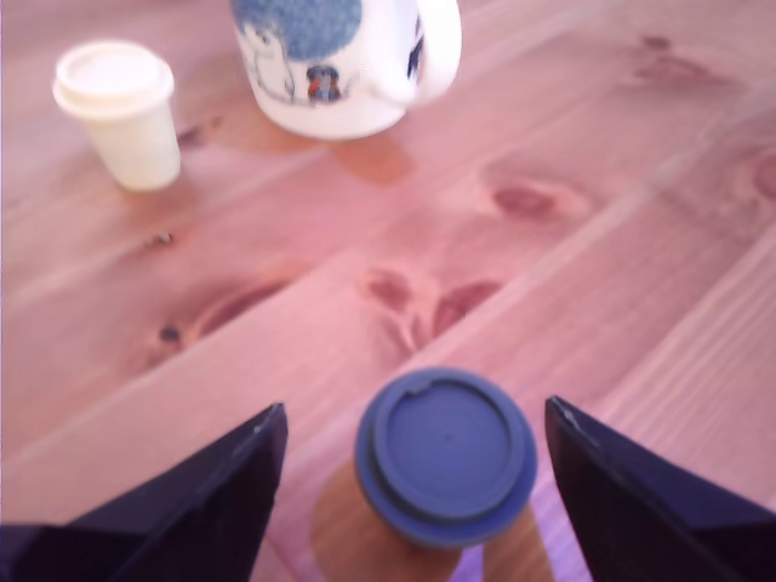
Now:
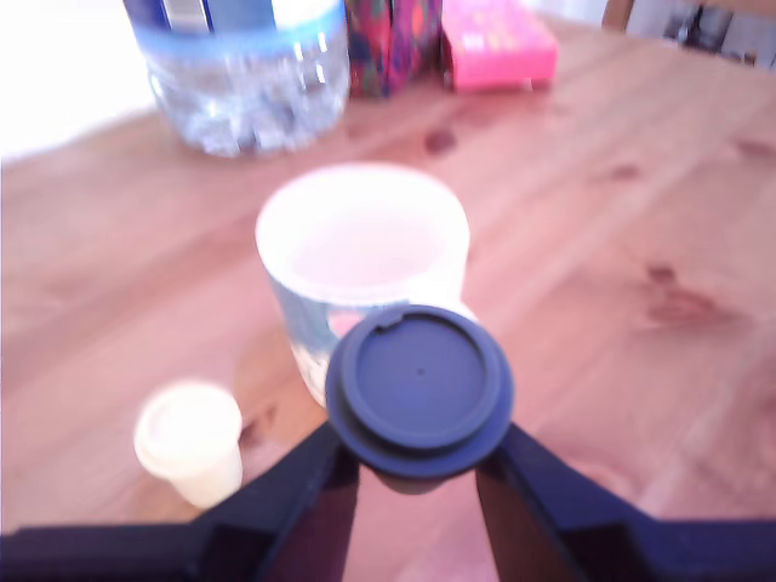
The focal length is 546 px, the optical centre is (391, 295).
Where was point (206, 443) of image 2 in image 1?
[132, 87]
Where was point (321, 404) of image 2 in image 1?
[273, 117]
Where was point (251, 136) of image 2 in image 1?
out of view
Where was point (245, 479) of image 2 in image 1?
[184, 173]
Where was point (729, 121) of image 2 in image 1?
out of view
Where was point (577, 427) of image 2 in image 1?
[543, 157]
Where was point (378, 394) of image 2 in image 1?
moved
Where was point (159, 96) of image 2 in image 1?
out of view
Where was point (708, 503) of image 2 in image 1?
[668, 223]
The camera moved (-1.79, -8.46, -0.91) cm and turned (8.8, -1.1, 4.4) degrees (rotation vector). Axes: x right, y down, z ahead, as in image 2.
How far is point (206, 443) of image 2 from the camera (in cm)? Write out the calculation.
Same point in image 1: (132, 87)
Lens distortion: small
Corrected for the turn = (132, 87) rotated by (-8.8, 1.1, -4.4) degrees = (144, 198)
Parallax in y = 198 - 443 = -245 px
Pixels from centre = 198 - 295 = -97 px
Depth = (focal length * move down - pixels from centre * move ahead) / parallax = (546 * (-8.46) - (-97) * (-0.91)) / (-245) = (-4619.16 - 88.27) / (-245) = -4707.43 / (-245) = 19.2 cm
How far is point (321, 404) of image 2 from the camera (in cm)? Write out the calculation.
Same point in image 1: (273, 117)
Lens distortion: small
Corrected for the turn = (273, 117) rotated by (-8.8, 1.1, -4.4) degrees = (278, 215)
Parallax in y = 215 - 404 = -189 px
Pixels from centre = 215 - 295 = -80 px
Depth = (focal length * move down - pixels from centre * move ahead) / parallax = (546 * (-8.46) - (-80) * (-0.91)) / (-189) = (-4619.16 - 72.8) / (-189) = -4691.96 / (-189) = 24.8 cm
